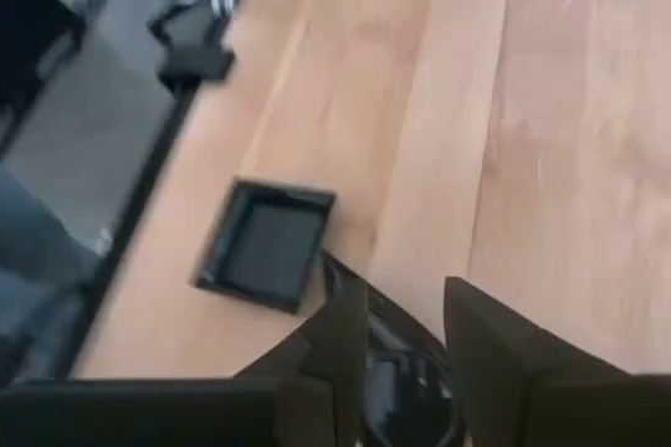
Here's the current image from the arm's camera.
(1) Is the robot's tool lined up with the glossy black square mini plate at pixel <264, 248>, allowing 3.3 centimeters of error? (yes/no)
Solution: No.
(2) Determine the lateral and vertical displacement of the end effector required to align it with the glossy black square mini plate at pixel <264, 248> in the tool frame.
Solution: Left: 6.5 centimeters, down: 2.7 centimeters.
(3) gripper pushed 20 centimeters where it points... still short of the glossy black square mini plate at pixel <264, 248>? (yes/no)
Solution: No.
